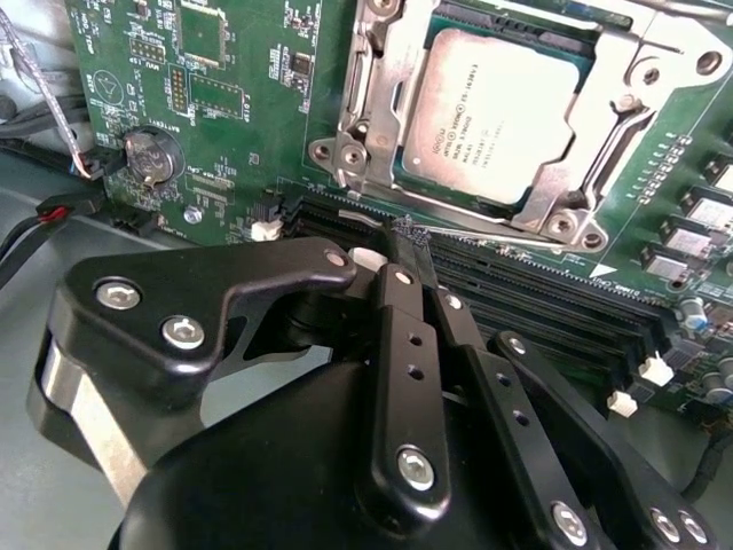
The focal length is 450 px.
| dist the point at [573, 317] to the thin metal locking lever at [515, 240] | 1.6 inches |
| cpu cover in view | yes |
| coin battery position in the image | [150, 156] |
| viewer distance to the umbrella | no umbrella visible |
